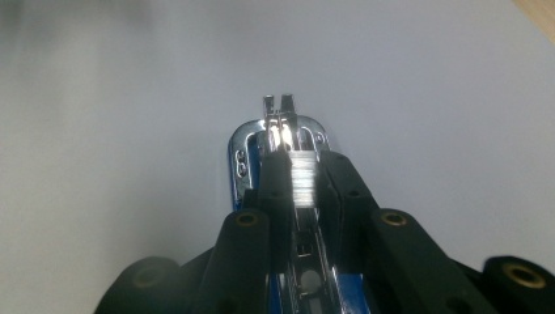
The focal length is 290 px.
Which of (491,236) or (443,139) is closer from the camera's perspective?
(491,236)

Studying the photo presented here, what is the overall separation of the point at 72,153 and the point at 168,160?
0.188 ft

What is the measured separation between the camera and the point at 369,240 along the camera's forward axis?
0.220ft

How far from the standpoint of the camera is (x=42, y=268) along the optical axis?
0.14 metres

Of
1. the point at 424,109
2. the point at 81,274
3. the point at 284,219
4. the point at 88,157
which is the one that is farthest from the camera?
the point at 424,109

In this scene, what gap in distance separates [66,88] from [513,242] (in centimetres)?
28.3

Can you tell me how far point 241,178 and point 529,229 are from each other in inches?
6.04

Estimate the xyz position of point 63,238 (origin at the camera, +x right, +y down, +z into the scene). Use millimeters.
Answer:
(-108, 42, 143)

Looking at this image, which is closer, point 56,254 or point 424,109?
point 56,254

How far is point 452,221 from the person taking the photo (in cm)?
15.1

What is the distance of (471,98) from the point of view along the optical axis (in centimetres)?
19.1

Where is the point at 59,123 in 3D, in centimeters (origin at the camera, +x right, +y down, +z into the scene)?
(-13.6, -2.1, 17.7)

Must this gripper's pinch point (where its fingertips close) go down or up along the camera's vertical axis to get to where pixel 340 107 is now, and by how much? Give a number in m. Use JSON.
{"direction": "up", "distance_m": 0.038}

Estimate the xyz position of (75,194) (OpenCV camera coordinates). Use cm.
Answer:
(-11.1, 2.1, 15.5)

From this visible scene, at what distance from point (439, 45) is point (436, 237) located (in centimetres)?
15.1

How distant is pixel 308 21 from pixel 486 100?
0.14 metres

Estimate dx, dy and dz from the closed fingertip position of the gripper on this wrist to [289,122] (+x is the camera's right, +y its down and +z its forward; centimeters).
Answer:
(-0.4, -2.1, 0.6)

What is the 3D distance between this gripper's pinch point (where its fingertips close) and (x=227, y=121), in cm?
8.4

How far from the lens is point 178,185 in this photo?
0.16 metres

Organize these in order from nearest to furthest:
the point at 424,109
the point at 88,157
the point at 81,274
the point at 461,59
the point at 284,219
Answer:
the point at 284,219 < the point at 81,274 < the point at 88,157 < the point at 424,109 < the point at 461,59

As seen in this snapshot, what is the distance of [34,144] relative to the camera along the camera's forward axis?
0.17 m

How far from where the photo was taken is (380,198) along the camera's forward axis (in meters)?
0.16

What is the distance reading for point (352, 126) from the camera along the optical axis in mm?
179

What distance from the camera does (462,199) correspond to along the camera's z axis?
157 millimetres

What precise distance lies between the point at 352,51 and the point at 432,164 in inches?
3.95

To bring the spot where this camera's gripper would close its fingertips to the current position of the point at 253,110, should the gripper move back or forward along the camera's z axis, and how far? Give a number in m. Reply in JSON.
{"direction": "forward", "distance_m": 0.072}
